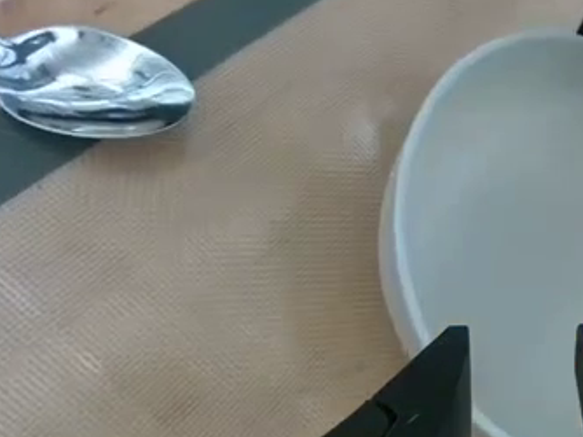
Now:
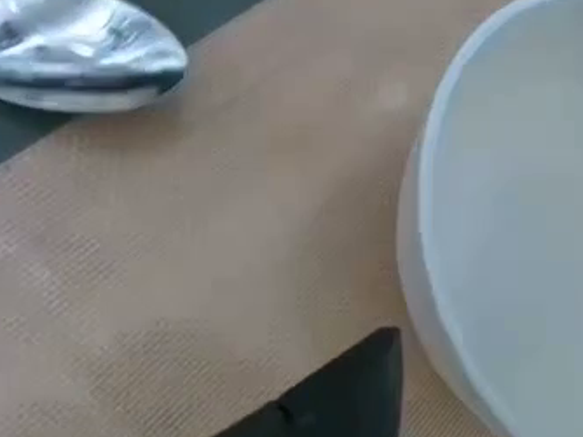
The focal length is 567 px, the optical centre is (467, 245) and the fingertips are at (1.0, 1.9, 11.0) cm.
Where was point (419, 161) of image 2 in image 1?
[397, 185]
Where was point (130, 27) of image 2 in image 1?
[150, 68]
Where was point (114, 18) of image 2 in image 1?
[137, 61]
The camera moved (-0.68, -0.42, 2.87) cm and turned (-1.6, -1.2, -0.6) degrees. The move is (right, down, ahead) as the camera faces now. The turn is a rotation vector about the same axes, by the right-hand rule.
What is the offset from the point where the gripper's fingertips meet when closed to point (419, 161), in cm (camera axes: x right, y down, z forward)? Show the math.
In image 1: (397, 185)
Lens distortion: small
Corrected for the turn = (397, 185) rotated by (1.6, 1.2, 0.6) degrees = (410, 168)
Disparity in x = 410 − 419 = -9 px, too small to triangulate
Depth ≈ 13.4 cm
Right of the camera = (x − centre x) × depth / focal length = (419 − 467) × 13.4 / 567 = -1.1 cm
Down from the camera = (y − centre y) × depth / focal length = (161 − 245) × 13.4 / 567 = -2.0 cm
Offset = (right, down, depth) − fingertips = (-1.1, -2.0, 13.4) − (1.0, 1.9, 11.0) = (-2.1, -3.9, 2.4) cm
Would the fingertips close on that exact spot? no
